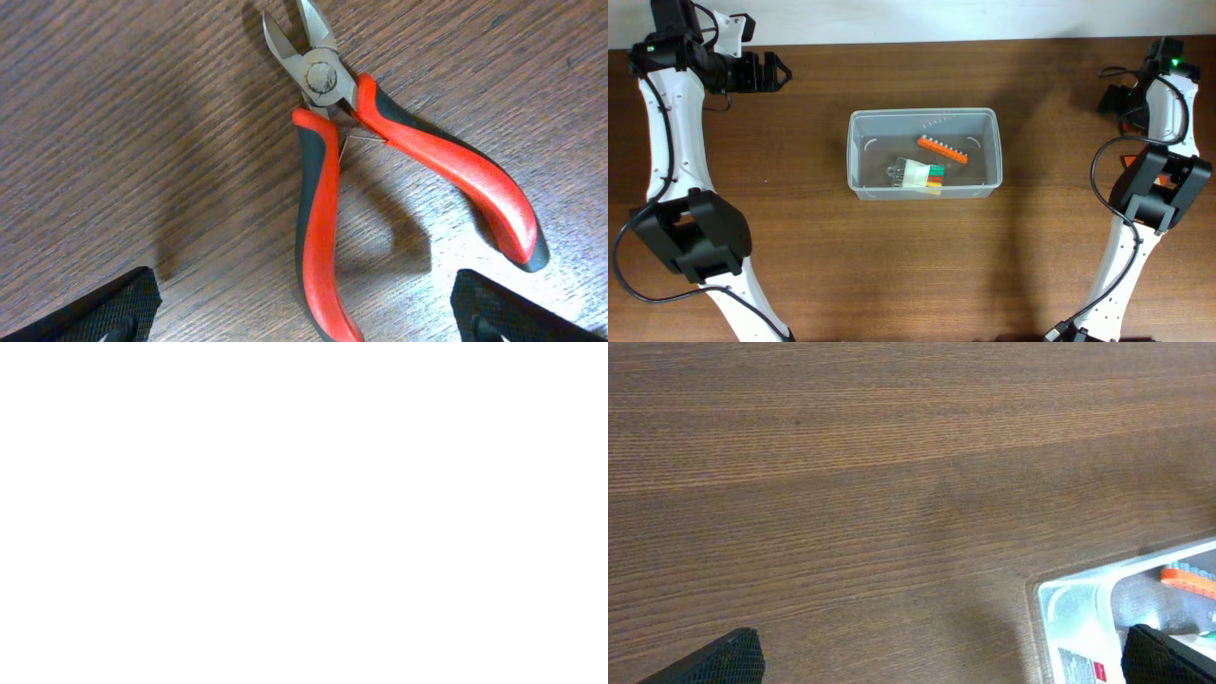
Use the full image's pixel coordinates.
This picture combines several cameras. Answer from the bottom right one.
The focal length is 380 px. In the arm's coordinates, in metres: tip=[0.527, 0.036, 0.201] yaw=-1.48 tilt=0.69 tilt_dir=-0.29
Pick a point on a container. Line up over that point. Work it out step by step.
Container: at (1062, 608)
Spot straight below the gripper: (863, 602)
Offset right in the picture ~ 0.150 m
Offset up in the picture ~ -0.004 m
Picture right, in the arm's axes = (cos(yaw), sin(yaw)) = (cos(-1.48), sin(-1.48)) = (0.091, -0.996)
Picture up, in the arm's axes = (-sin(yaw), cos(yaw)) = (0.996, 0.091)
Move = offset right * picture right + offset up * picture up = 0.150 * (0.091, -0.996) + (-0.004) * (0.996, 0.091) = (0.010, -0.150) m
New position = tip + move = (0.527, 0.036) + (0.010, -0.150) = (0.537, -0.114) m
Length of the move = sqrt(0.010**2 + (-0.150)**2) = 0.150 m
Lined up to begin with (within 0.02 m)? 0.150 >= 0.02, so no
